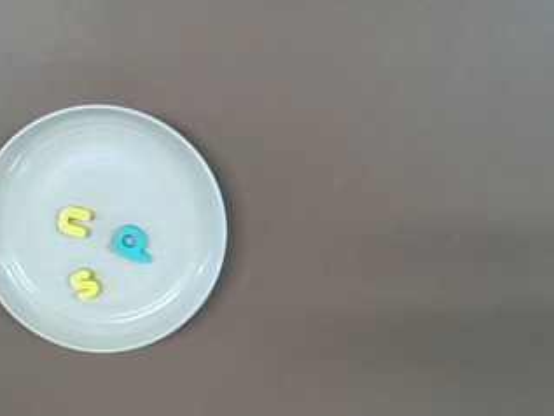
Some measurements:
Relative to the camera, the point at (390,278) sits at a depth of 573 mm.
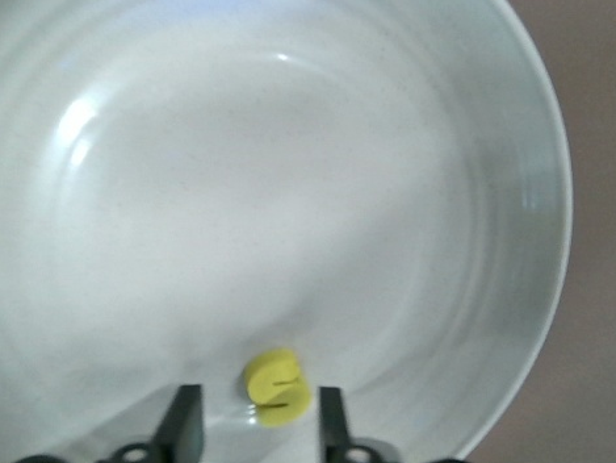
Relative to the camera, the point at (41,366) sits at a depth of 152 mm.
